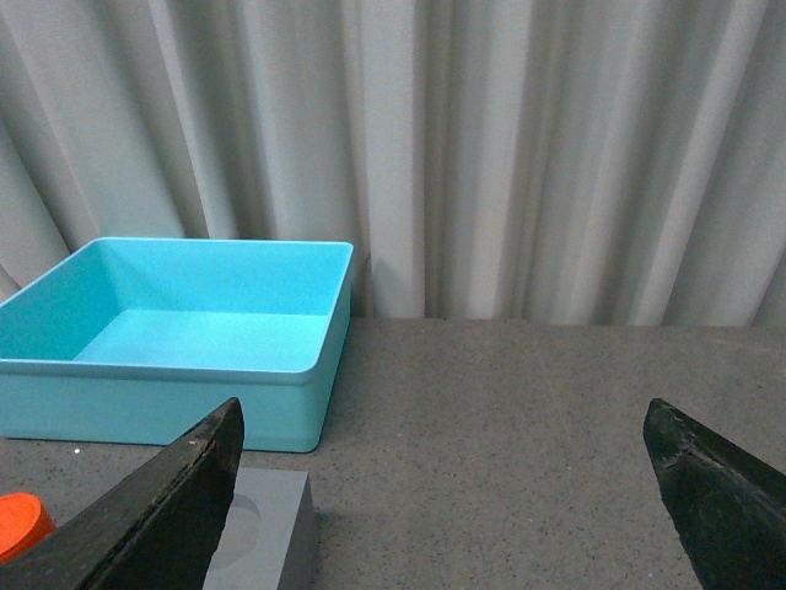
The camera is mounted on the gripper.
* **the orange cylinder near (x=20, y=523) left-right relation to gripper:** Left
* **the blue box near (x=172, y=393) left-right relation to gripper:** Left
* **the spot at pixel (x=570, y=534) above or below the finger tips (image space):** Below
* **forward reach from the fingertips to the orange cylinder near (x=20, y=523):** 4.1 inches
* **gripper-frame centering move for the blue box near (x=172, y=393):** Left 7.4 inches, down 7.6 inches
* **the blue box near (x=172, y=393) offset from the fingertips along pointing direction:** 9.0 inches
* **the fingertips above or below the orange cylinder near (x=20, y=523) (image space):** Above
